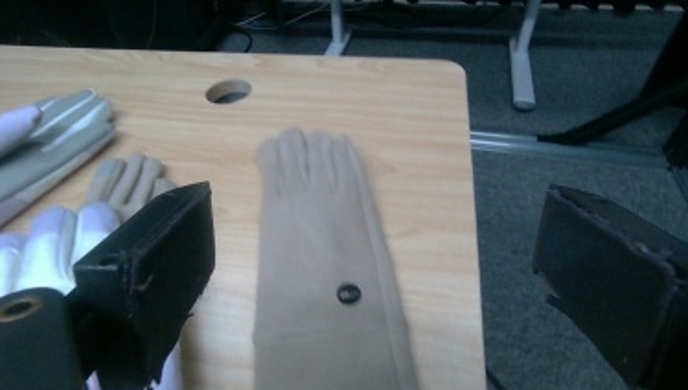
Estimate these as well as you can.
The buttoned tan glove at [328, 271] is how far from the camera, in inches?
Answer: About 10.0 in.
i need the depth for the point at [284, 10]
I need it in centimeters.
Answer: I'd estimate 200.6 cm.
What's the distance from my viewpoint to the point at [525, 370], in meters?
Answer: 0.822 m from the camera.
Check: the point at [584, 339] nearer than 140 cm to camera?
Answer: Yes
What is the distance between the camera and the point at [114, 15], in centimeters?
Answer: 125.0 cm from the camera.
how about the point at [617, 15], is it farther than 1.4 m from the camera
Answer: Yes
